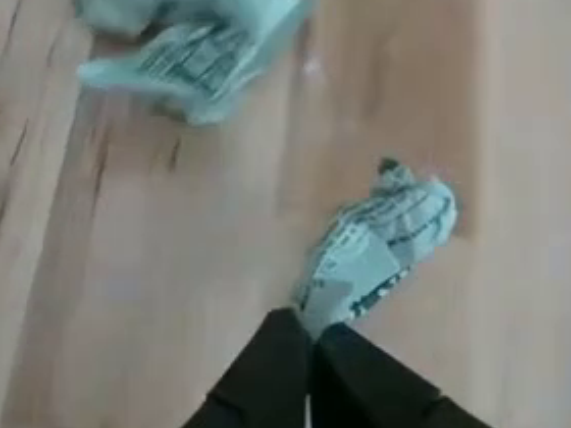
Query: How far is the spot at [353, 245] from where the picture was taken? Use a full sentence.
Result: The spot at [353, 245] lies at roughly 0.134 metres from the camera.
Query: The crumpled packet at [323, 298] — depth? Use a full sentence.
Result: Measured from the camera, the crumpled packet at [323, 298] is 0.130 metres away.
